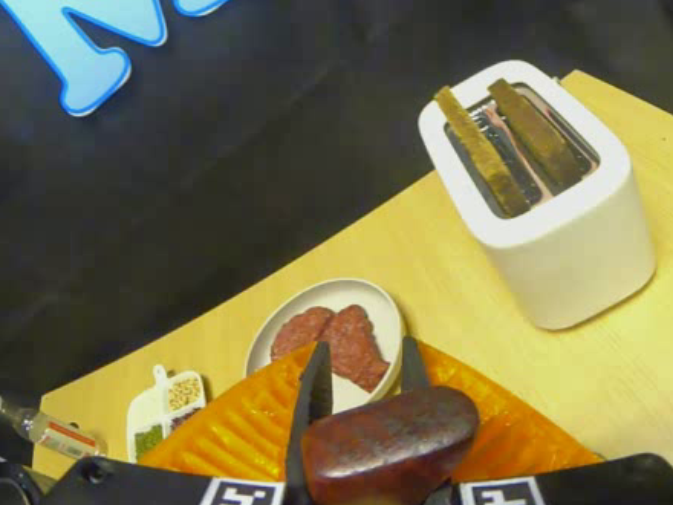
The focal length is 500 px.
**Question:** Need the farther of the spot at (419, 175) and the white toaster seen at (548, 195) from the camera.
a) the spot at (419, 175)
b) the white toaster seen at (548, 195)
**Answer:** a)

**Question:** Is the spot at (577, 395) in front of the wooden spoon seen at (387, 447), as seen from the camera?
a) No
b) Yes
**Answer:** a)

**Question:** Determine whether the spot at (152, 227) is located at a distance greater than 85 centimetres from the camera.
a) Yes
b) No
**Answer:** b)

**Question:** The wooden spoon seen at (387, 447) to the spot at (419, 175), how far?
a) 70.0 centimetres
b) 32.0 centimetres
**Answer:** a)

**Question:** I need to know which of the spot at (403, 504) and the spot at (329, 13) is farther from the camera.
a) the spot at (329, 13)
b) the spot at (403, 504)
**Answer:** a)

**Question:** please estimate depth for the spot at (458, 6)
a) 61.9 centimetres
b) 29.1 centimetres
**Answer:** a)

